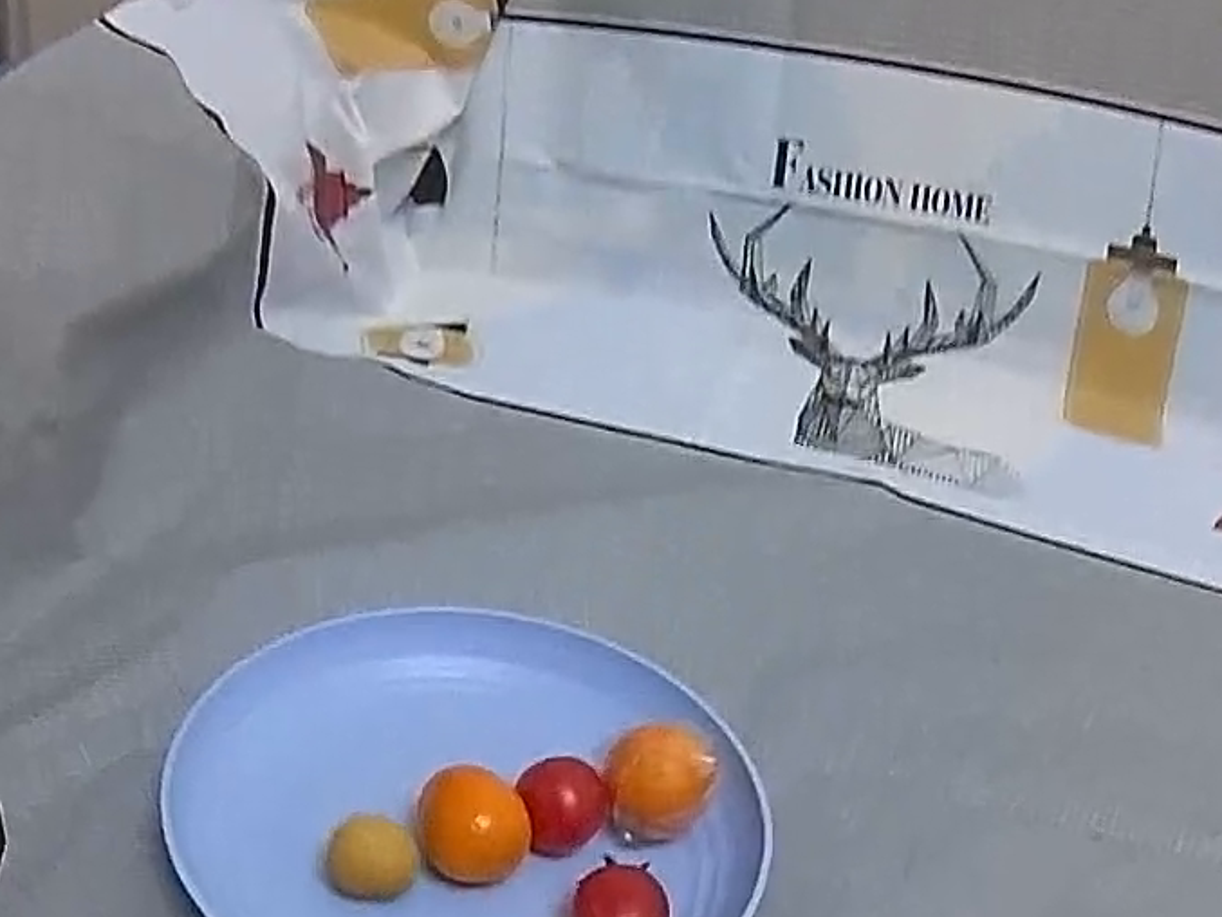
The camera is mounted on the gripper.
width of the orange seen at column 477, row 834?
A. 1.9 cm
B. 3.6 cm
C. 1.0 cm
B. 3.6 cm
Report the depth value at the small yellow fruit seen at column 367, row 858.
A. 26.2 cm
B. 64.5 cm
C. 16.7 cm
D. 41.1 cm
D. 41.1 cm
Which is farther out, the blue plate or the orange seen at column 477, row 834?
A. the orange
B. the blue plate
B. the blue plate
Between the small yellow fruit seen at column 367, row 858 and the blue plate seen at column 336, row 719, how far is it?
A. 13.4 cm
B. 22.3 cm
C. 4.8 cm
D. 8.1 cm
D. 8.1 cm
